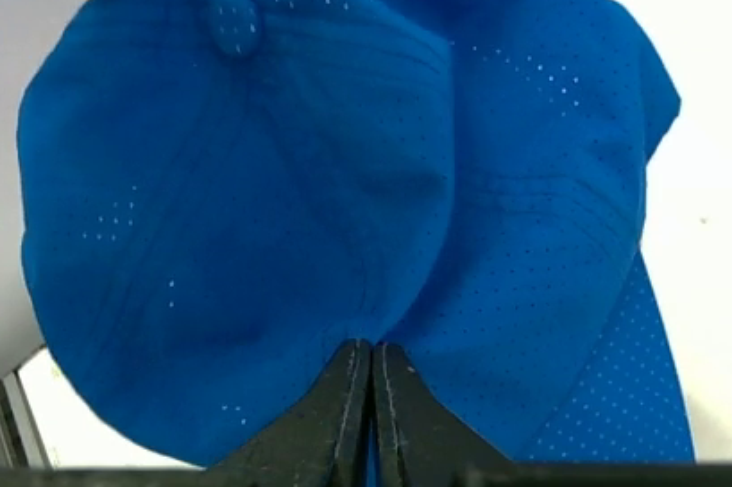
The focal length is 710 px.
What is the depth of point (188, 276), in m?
0.170
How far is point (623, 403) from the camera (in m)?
0.181
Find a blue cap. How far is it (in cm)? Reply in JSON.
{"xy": [378, 117], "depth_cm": 15.0}
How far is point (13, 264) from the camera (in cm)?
54.8
